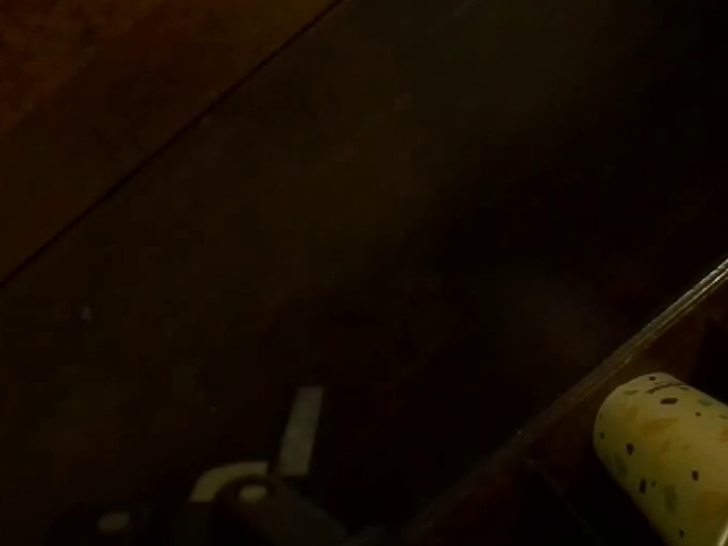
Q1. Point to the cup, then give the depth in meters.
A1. (665, 457), 0.35 meters

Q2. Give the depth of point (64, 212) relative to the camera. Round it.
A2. About 0.30 meters.

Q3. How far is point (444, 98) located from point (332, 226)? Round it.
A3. About 0.07 meters, straight-line.

